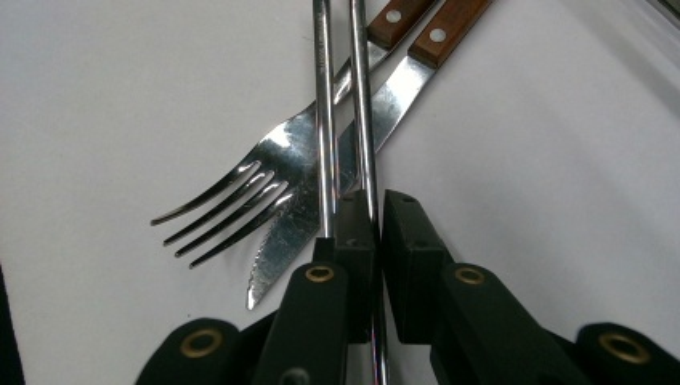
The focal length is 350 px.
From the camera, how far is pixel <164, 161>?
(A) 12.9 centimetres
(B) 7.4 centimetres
A
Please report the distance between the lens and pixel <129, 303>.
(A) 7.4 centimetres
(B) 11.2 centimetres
B
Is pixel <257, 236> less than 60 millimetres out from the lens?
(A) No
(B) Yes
A
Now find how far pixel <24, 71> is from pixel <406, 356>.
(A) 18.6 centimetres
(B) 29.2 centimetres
A
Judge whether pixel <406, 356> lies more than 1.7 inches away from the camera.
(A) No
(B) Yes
B
